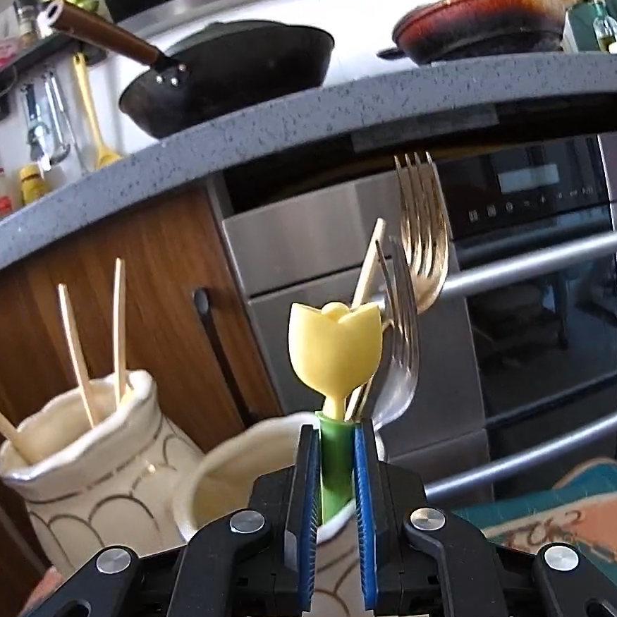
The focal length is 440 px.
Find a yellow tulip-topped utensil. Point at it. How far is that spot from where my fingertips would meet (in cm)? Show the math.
Where the fingertips would meet: pixel (341, 450), depth ≈ 12.9 cm
Yellow tulip-topped utensil: pixel (336, 343), depth ≈ 12.7 cm
Ahead = object depth − fingertip depth = 12.7 − 12.9 = -0.2 cm
Right of the fingertips ≈ -0.2 cm
Down from the fingertips ≈ -3.3 cm
Total distance = √(ahead² + right² + down²) = √((-0.2)² + (-0.2)² + (-3.3)²) = 3.3 cm
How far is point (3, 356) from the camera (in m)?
0.387
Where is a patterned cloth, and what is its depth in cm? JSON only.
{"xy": [598, 509], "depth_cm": 20.6}
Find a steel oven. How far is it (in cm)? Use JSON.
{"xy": [567, 337], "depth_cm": 43.1}
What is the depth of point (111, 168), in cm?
31.9
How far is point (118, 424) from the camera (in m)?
0.138
